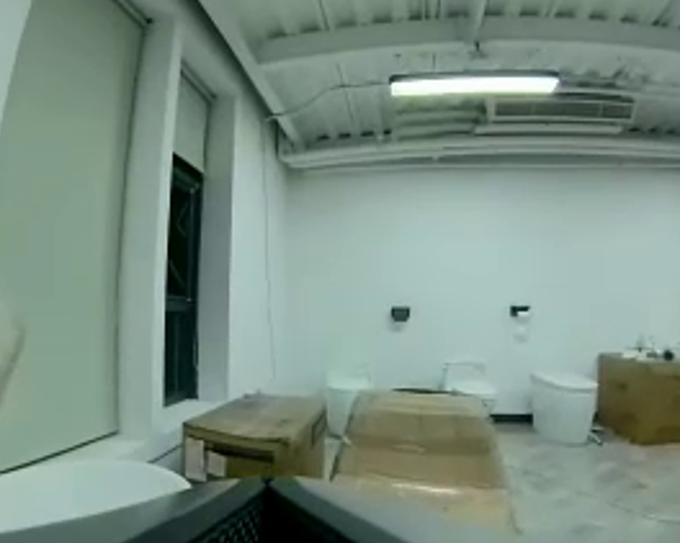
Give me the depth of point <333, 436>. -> 285.2 centimeters
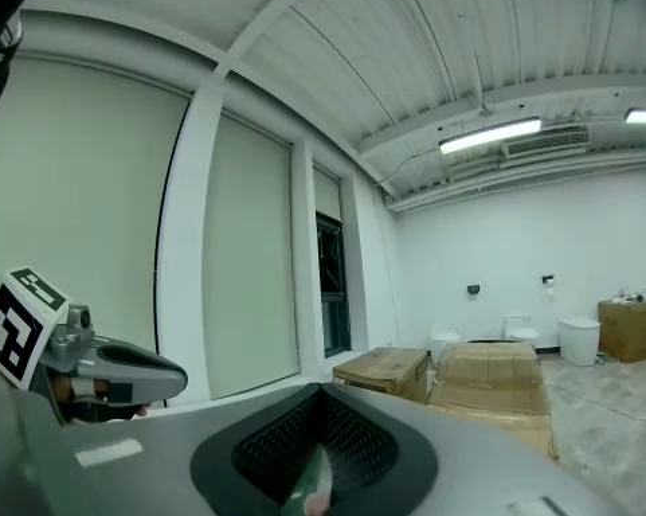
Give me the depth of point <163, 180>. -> 97.7 centimeters
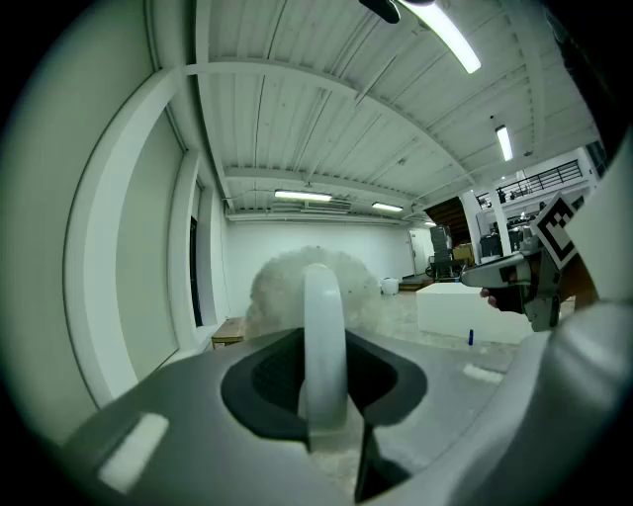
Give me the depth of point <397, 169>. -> 245.6 centimeters
